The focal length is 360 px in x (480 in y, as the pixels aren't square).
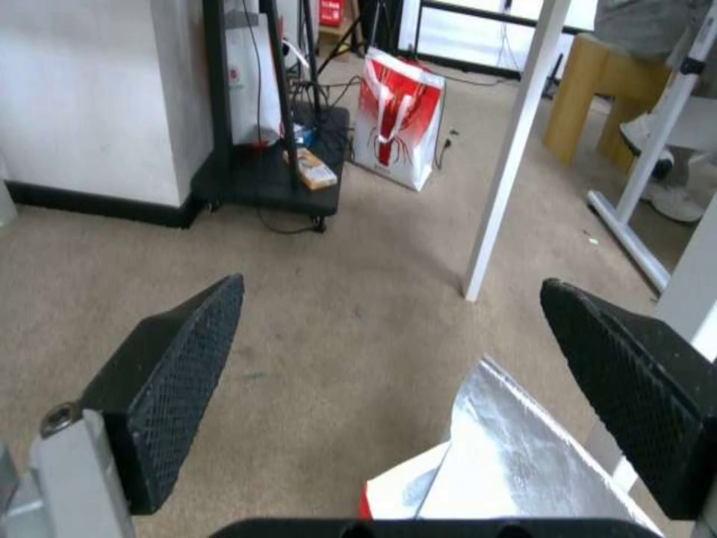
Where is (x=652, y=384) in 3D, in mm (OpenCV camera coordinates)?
(64, 18, 78)

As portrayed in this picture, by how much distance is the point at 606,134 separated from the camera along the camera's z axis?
6.318 feet

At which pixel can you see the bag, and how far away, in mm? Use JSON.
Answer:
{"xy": [508, 456], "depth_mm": 398}

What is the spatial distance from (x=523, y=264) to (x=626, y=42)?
1.036 meters

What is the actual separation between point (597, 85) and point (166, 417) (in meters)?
1.990

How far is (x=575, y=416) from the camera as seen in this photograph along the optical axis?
75.4 centimetres

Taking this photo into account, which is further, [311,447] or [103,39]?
[103,39]

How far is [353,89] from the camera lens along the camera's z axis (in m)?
2.023

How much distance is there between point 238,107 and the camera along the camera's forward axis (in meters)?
1.055

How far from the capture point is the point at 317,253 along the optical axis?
1018 mm

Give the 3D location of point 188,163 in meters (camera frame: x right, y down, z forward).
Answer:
(-0.476, -0.229, 1.006)

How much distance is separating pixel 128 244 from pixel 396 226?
2.492 ft

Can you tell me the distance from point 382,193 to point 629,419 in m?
1.235

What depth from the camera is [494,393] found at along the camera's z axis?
1.295 feet

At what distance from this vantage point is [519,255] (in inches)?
45.65

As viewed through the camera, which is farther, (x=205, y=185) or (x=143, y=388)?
(x=205, y=185)

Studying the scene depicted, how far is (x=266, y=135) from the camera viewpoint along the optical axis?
1.144 meters

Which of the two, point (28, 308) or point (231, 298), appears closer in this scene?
point (231, 298)
